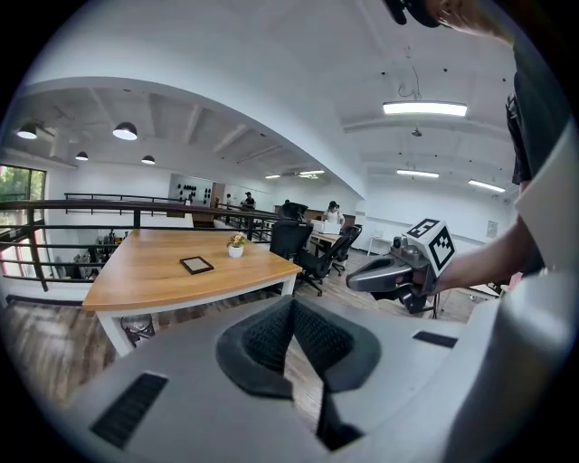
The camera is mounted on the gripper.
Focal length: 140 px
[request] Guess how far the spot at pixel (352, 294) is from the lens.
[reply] 194.6 centimeters
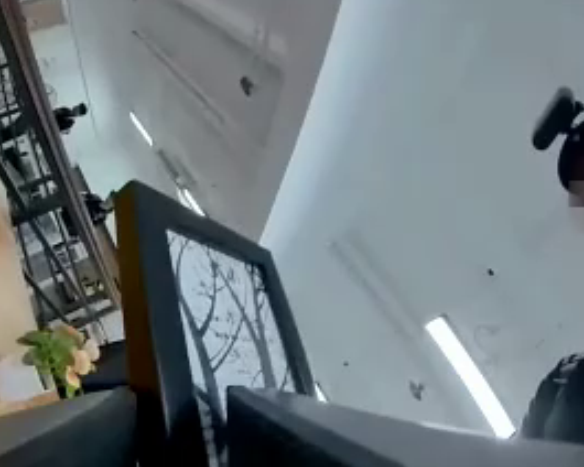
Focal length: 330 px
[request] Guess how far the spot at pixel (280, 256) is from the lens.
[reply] 343.1 centimeters
